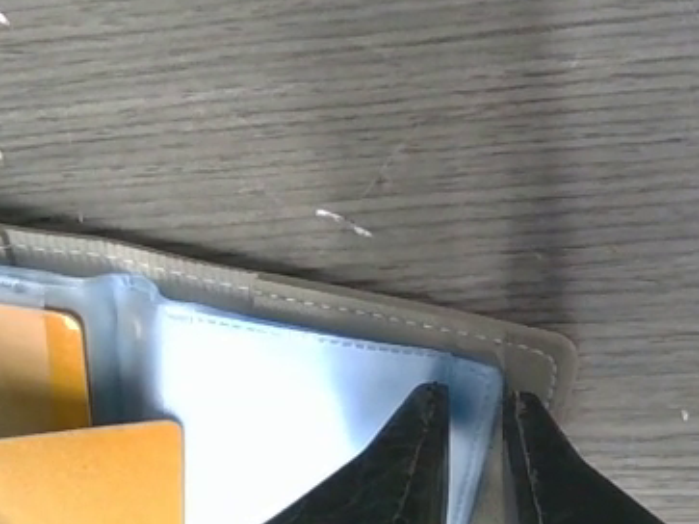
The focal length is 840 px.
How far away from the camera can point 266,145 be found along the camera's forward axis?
141 millimetres

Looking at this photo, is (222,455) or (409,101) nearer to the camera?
(409,101)

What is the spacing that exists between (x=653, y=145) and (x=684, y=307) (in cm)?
2.9

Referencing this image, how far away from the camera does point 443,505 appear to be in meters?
0.152

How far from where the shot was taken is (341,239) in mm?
146

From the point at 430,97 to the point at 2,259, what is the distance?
0.278 feet

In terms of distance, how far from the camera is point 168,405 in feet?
0.528

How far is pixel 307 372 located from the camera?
155 millimetres

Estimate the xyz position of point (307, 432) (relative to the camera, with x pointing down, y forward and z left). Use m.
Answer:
(0.032, 0.159, 0.008)

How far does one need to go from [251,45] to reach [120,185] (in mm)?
36

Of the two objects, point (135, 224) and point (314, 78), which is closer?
point (314, 78)

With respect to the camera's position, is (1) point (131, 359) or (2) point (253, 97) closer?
(2) point (253, 97)

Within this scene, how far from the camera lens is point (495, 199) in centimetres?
13.5

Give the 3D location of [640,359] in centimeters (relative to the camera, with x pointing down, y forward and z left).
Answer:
(1.7, 14.1, -5.1)

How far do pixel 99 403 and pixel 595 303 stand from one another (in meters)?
0.093

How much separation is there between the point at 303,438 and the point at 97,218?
54mm

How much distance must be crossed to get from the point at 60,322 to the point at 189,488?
1.59 inches

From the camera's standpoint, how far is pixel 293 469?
0.534 ft

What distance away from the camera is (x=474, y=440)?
6.13 inches

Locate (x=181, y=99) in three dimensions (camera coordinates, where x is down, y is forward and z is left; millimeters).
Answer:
(-26, 142, 26)

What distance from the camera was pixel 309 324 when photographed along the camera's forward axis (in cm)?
15.4
